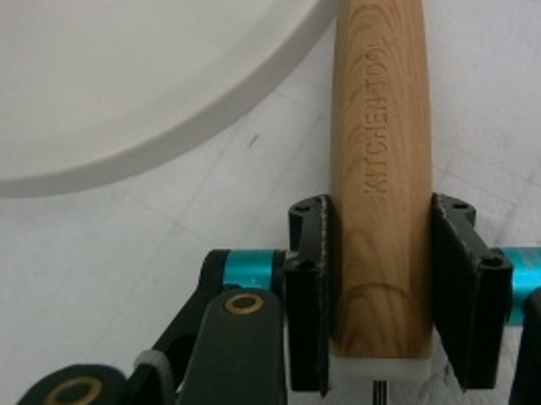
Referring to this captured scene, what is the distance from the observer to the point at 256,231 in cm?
12.1

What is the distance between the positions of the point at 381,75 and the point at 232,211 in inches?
2.17

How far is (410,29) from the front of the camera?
96 mm

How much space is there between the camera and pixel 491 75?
0.118m

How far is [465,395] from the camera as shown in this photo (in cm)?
9.6

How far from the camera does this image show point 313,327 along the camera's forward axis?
2.75 inches

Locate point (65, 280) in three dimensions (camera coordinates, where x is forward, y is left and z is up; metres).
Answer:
(0.130, 0.056, -0.022)

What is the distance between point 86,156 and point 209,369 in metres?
0.087

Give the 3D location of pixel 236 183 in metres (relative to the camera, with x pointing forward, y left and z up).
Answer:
(0.126, 0.009, 0.005)

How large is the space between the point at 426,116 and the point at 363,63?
0.059ft

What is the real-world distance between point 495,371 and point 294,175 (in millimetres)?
72

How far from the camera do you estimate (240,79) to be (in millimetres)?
122

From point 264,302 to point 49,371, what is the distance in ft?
0.272

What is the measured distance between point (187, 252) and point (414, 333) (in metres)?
0.068

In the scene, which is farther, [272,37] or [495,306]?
[272,37]

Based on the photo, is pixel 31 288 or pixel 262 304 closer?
pixel 262 304

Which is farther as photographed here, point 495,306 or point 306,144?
point 306,144

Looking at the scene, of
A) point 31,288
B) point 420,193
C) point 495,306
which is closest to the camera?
point 495,306

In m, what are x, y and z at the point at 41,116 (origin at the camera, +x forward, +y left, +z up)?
(0.133, 0.063, 0.024)

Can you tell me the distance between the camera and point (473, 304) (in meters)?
0.065

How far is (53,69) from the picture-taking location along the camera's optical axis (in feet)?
0.450

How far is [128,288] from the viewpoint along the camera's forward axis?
125 mm

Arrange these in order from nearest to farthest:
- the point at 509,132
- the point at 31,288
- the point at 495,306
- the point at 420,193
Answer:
1. the point at 495,306
2. the point at 420,193
3. the point at 509,132
4. the point at 31,288
